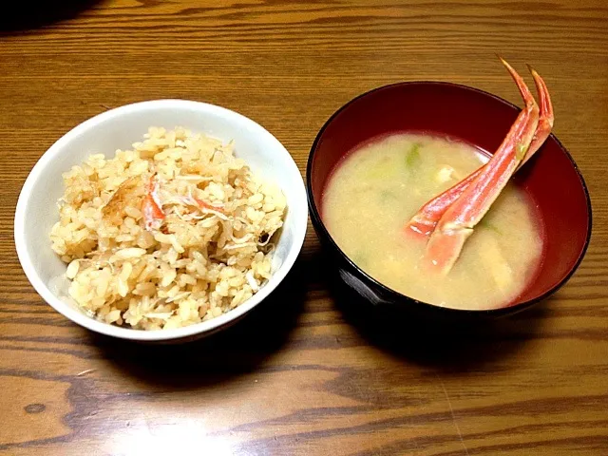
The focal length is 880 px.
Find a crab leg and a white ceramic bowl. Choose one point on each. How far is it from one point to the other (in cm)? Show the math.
Crab leg: at (482, 189), depth ~ 37.1 cm
White ceramic bowl: at (123, 137), depth ~ 37.9 cm
Difference in the image plane ~ 15.5 cm
Depth difference = 37.9 - 37.1 = 0.8 cm
Distance = sqrt(difference in the image plane**2 + depth difference**2) = sqrt(15.5**2 + 0.8**2) = 15.5 cm
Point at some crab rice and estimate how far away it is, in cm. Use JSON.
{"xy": [166, 232], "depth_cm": 34.2}
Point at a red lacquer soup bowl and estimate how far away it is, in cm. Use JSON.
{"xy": [472, 129], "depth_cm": 40.8}
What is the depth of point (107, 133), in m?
0.374
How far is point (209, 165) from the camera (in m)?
0.359
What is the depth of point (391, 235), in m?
0.372
